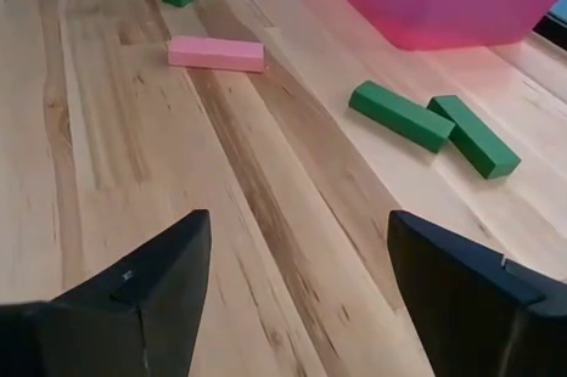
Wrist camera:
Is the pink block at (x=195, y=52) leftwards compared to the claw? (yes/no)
Yes.

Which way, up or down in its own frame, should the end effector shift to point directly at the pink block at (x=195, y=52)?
Up.

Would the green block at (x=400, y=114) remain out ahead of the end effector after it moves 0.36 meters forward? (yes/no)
No.

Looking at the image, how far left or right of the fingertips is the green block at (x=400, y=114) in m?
0.081 meters to the right.

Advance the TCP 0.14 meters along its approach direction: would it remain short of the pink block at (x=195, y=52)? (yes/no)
Yes.

